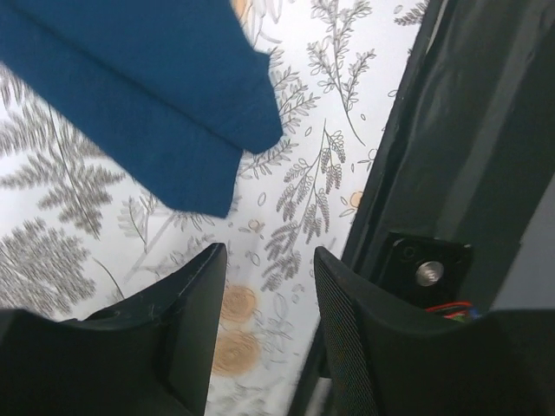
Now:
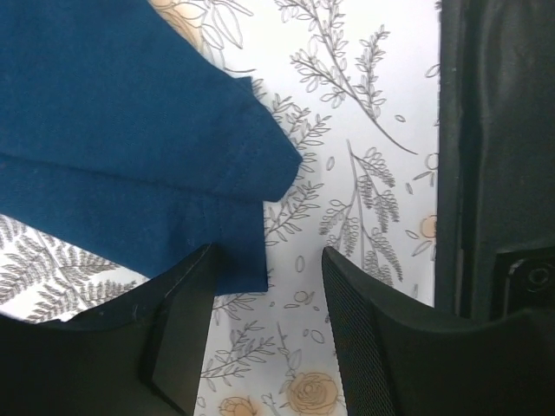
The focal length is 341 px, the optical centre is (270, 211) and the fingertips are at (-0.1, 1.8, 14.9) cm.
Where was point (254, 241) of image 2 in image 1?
[227, 178]
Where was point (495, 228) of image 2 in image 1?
[394, 214]
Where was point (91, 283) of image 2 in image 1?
[83, 165]
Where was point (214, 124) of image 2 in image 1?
[235, 84]
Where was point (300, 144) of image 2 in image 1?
[293, 110]
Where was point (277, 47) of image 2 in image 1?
[301, 33]
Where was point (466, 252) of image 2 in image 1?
[371, 226]
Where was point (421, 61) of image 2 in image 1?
[388, 84]
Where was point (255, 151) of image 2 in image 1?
[257, 114]
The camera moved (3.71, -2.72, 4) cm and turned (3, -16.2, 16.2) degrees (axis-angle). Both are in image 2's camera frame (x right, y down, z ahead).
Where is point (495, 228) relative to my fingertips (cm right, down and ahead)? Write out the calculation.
In image 1: (394, 214)
Lens distortion: small
Corrected for the turn = (394, 214) rotated by (-3, 16.2, -16.2) degrees = (515, 178)
Disparity in y = 178 - 228 = -50 px
Pixels from centre = 178 - 211 = -33 px
Depth = (focal length * move down - pixels from centre * move ahead) / disparity = (341 * (-2.72) - (-33) * 4) / (-50) = (-927.52 - (-132)) / (-50) = -795.52 / (-50) = 15.9 cm
Right of the camera = (x - centre x) * depth / focal length = (495 - 270) * 15.9 / 341 = 10.5 cm
Down from the camera = (y - centre y) * depth / focal length = (228 - 211) * 15.9 / 341 = 0.8 cm
From the fingertips = (right, down, depth) - fingertips = (10.5, 0.8, 15.9) - (-0.1, 1.8, 14.9) = (10.6, -1.0, 1.0) cm
Between the fingers? no
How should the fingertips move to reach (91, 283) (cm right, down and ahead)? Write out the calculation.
In image 1: (83, 165)
Lens distortion: small
Corrected for the turn = (83, 165) rotated by (-3, 16.2, -16.2) degrees = (191, 222)
Disparity in x = 191 - 91 = 100 px
Pixels from centre = 191 - 270 = -79 px
Depth = (focal length * move right - pixels from centre * move ahead) / disparity = (341 * 3.71 - (-79) * 4) / 100 = (1265.11 - (-316)) / 100 = 1581.11 / 100 = 15.8 cm
Right of the camera = (x - centre x) * depth / focal length = (91 - 270) * 15.8 / 341 = -8.3 cm
Down from the camera = (y - centre y) * depth / focal length = (283 - 211) * 15.8 / 341 = 3.3 cm
From the fingertips = (right, down, depth) - fingertips = (-8.3, 3.3, 15.8) - (-0.1, 1.8, 14.9) = (-8.2, 1.5, 0.9) cm
Between the fingers? no
